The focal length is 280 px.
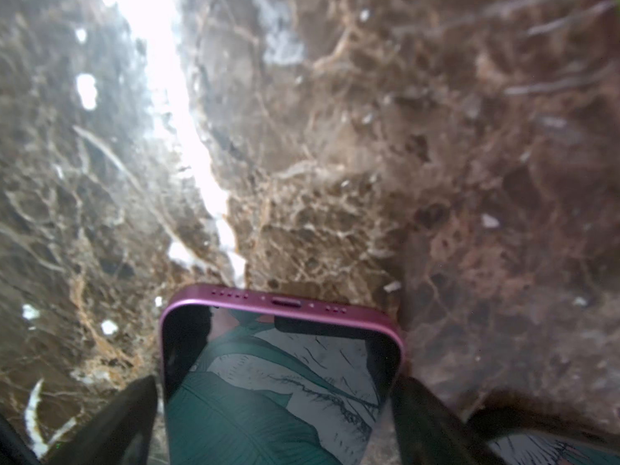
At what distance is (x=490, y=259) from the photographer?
0.262 ft

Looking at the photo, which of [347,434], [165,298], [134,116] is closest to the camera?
[134,116]

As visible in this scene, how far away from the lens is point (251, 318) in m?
0.077

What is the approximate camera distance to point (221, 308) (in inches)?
2.98

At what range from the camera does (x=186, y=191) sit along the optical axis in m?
0.066

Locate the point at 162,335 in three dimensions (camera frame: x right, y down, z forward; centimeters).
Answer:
(-4.5, 2.9, 7.9)

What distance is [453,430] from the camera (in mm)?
74

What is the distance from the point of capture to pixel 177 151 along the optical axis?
2.45 inches

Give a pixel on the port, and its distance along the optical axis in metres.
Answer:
(283, 301), 0.080 metres

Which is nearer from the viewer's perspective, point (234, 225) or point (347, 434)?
point (234, 225)

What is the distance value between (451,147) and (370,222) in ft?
0.075

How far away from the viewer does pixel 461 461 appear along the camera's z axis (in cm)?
6.7

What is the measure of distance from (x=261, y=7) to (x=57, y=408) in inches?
5.93

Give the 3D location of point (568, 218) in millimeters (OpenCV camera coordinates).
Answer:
(60, -3, 76)

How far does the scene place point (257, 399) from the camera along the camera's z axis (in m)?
0.089

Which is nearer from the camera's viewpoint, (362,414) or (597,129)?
(597,129)

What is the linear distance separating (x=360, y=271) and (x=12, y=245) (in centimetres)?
10.0

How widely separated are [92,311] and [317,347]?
7.2 cm
